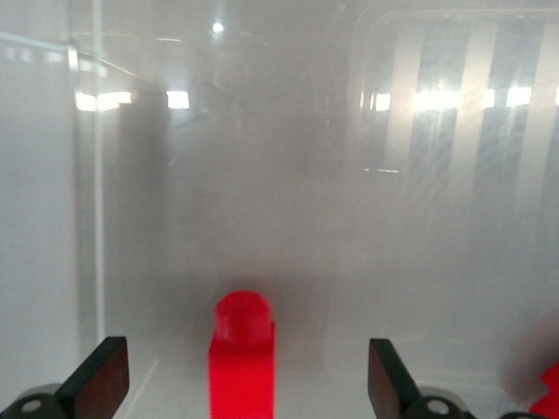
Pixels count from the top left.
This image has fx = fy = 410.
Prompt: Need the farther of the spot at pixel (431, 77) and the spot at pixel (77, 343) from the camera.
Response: The spot at pixel (77, 343)

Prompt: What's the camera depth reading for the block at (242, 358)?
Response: 0.186m

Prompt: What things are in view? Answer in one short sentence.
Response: There is a block with a rounded top, part of another object at the right edge, and two gripper jaws, all against a shiny plastic surface.

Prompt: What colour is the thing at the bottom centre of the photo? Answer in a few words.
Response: Bright red

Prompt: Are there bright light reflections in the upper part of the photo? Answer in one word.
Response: Yes

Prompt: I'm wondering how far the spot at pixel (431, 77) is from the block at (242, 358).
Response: 0.159m

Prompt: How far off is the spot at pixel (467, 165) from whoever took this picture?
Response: 0.206m

